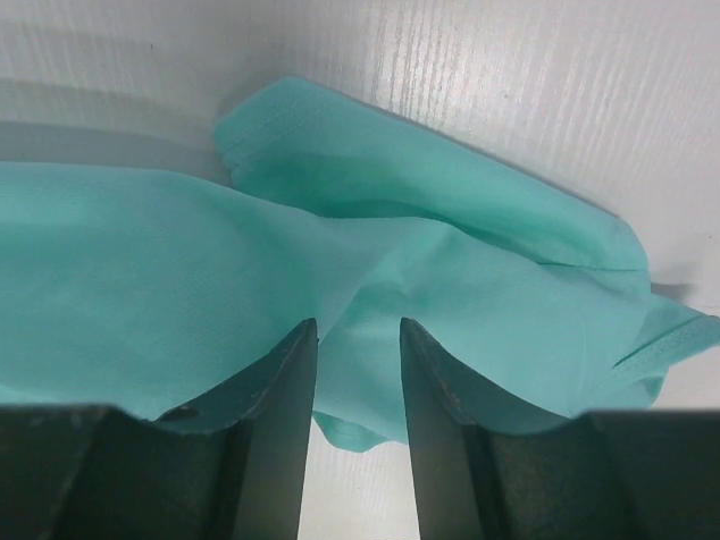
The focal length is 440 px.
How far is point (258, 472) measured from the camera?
68 mm

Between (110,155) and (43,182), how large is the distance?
0.04m

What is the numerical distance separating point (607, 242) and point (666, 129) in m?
0.05

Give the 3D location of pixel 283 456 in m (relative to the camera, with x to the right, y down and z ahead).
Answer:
(-0.015, 0.038, 0.088)

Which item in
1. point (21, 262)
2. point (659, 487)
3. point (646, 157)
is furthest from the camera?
point (646, 157)

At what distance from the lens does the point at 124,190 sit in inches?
5.71

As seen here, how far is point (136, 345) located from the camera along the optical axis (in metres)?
0.15

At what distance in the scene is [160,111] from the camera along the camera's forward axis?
0.17 meters

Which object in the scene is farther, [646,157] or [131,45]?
[646,157]

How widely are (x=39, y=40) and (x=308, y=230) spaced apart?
11.1cm

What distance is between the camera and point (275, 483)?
0.266 feet

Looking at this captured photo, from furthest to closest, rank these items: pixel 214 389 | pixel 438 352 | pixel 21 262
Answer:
pixel 21 262, pixel 438 352, pixel 214 389

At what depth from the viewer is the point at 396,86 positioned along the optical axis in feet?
0.55

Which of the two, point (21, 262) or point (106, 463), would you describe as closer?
point (106, 463)

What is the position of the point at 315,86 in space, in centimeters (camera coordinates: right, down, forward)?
(-1.6, -6.7, 16.3)

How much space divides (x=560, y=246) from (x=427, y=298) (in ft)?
0.23

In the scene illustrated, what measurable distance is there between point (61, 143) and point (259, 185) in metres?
0.07

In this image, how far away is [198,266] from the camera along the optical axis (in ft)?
0.50

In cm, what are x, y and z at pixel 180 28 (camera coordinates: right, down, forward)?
(-6.2, -8.3, 15.3)

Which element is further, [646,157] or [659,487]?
[646,157]

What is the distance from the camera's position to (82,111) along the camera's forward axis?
163 mm

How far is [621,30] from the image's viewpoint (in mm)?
166

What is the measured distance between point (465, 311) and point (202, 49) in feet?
0.47
